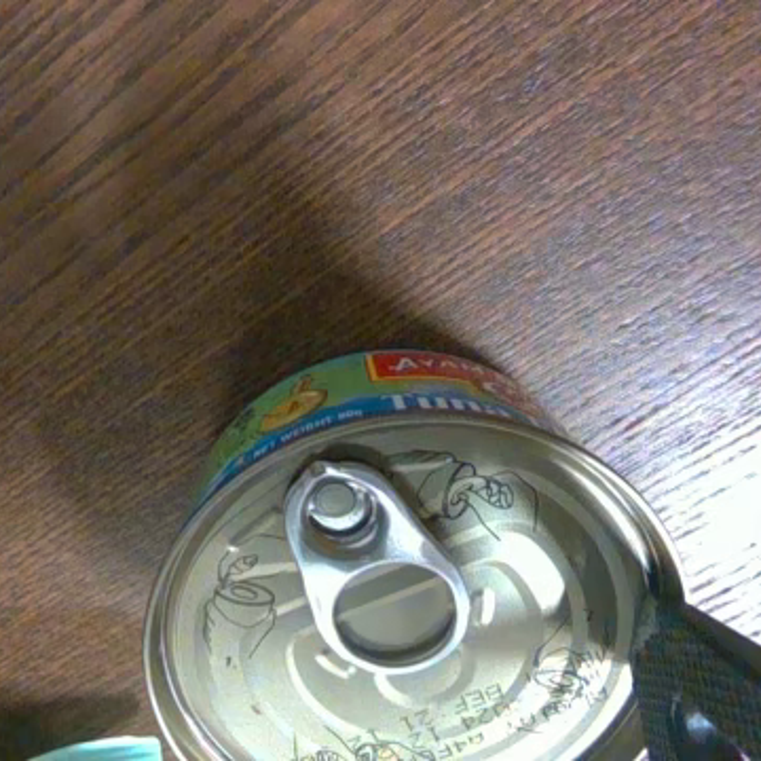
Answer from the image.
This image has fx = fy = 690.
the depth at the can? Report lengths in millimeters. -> Around 90 millimetres
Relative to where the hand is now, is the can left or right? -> Right
